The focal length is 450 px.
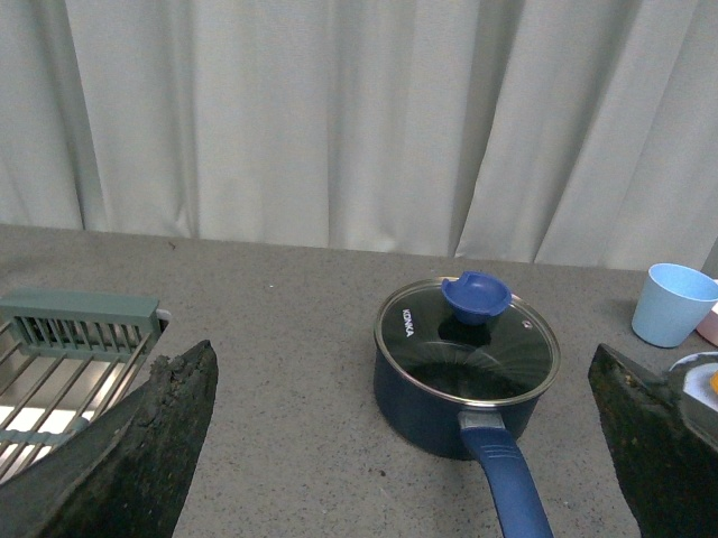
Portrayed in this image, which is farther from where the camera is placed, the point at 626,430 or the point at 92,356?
the point at 92,356

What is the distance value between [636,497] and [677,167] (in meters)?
0.681

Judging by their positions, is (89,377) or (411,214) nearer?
(89,377)

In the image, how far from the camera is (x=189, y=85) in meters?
0.585

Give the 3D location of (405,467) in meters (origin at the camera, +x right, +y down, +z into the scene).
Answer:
(0.041, 0.169, 0.394)

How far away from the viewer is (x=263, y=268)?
2.115 feet

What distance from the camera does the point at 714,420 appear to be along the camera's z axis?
7.3 centimetres

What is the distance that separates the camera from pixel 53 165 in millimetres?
650

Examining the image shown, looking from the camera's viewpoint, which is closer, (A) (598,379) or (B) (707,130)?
(A) (598,379)

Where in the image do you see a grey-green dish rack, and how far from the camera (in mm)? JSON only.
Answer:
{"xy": [67, 359], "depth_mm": 573}

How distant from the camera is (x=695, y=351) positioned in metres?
0.551

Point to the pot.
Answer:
[467, 377]

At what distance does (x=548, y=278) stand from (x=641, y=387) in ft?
2.085

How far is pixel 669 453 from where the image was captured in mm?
76

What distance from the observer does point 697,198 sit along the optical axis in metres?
0.633

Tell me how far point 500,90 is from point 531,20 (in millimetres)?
79

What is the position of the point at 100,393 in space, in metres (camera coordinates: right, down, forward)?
(-0.303, 0.139, 0.522)

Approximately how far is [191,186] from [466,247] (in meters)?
0.426

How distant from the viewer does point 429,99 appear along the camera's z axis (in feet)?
1.841
